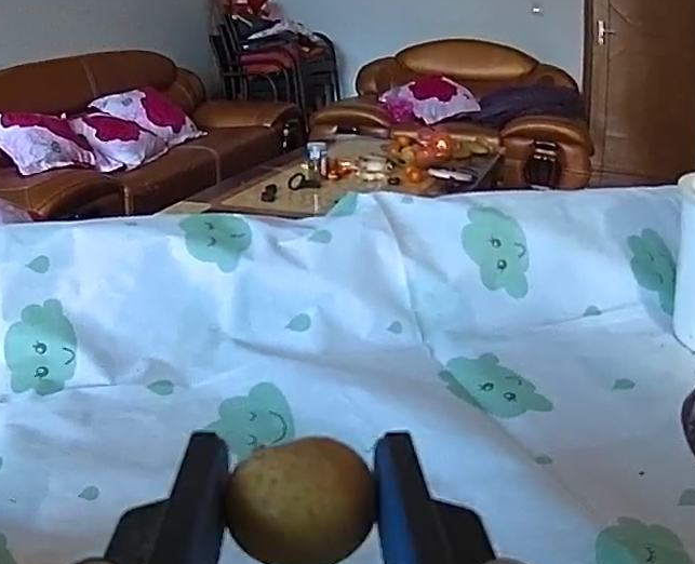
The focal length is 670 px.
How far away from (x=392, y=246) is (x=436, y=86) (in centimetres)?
334.4

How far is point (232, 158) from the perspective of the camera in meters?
3.007

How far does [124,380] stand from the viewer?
1.089 ft

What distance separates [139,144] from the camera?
267.0cm

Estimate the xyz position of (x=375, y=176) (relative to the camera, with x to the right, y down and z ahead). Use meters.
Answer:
(0.089, -0.329, 2.057)

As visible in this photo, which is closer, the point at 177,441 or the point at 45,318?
the point at 177,441

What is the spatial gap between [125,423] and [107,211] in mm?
2085

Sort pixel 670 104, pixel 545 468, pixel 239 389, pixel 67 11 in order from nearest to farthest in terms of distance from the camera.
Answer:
pixel 545 468 < pixel 239 389 < pixel 67 11 < pixel 670 104

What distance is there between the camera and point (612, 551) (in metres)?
0.208

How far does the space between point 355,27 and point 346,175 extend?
2.607 metres

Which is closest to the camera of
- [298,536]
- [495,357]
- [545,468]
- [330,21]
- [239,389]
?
[298,536]

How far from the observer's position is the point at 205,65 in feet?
14.113

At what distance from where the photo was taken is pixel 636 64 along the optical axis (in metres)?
3.864

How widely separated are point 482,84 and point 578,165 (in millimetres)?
872

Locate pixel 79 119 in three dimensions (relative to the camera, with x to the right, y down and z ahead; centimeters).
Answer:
(-111.7, -68.9, 255.8)

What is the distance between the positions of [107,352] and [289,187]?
1.646 m

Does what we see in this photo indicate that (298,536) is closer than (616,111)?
Yes

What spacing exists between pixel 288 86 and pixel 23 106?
1843 mm

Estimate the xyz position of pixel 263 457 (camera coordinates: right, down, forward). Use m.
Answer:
(-0.014, 0.030, 0.108)

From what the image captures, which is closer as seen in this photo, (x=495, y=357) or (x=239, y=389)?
(x=239, y=389)

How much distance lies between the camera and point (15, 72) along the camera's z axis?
8.477 ft

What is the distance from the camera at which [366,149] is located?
2437mm

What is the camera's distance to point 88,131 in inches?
99.09
